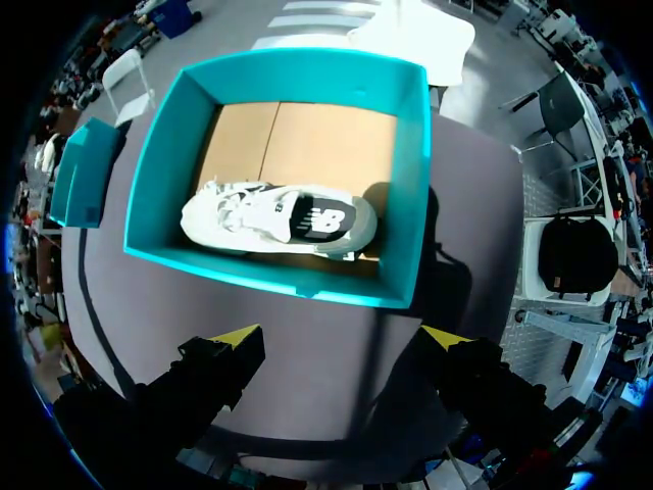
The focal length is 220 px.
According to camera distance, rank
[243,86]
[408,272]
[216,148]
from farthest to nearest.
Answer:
[216,148] → [243,86] → [408,272]

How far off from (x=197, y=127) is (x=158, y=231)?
199 millimetres

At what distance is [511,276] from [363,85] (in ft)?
1.469

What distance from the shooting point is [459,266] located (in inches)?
13.24

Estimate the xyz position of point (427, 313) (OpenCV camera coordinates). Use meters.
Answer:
(0.147, 0.107, 0.337)

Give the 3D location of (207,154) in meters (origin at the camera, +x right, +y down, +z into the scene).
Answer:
(-0.245, -0.178, 0.311)

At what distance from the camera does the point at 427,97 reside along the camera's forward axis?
18.6cm

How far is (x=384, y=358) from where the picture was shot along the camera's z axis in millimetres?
337

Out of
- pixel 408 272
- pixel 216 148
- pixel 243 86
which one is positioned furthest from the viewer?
pixel 216 148

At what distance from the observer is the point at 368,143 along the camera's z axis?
1.047 ft

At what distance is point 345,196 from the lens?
0.232m

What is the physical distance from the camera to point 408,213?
8.65 inches

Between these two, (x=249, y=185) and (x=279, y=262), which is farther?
(x=279, y=262)

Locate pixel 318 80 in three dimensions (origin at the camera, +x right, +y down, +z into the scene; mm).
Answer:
(-33, -257, 247)

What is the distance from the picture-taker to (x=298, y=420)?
336 mm

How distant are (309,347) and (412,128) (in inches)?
14.20

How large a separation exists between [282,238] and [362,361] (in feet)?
0.843

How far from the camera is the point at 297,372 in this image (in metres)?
0.333

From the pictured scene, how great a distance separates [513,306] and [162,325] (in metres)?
1.810

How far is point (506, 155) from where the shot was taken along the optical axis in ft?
1.091

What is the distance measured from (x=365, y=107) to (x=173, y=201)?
14.39 inches

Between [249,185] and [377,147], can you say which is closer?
[249,185]

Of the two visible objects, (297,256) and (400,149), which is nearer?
(400,149)
